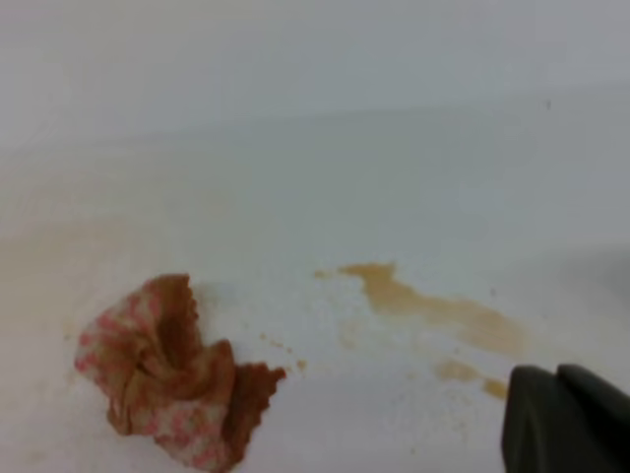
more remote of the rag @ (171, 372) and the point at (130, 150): The point at (130, 150)
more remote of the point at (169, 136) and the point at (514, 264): The point at (169, 136)
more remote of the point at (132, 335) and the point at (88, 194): The point at (88, 194)
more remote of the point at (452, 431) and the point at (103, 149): The point at (103, 149)
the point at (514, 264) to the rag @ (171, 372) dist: 0.22 m
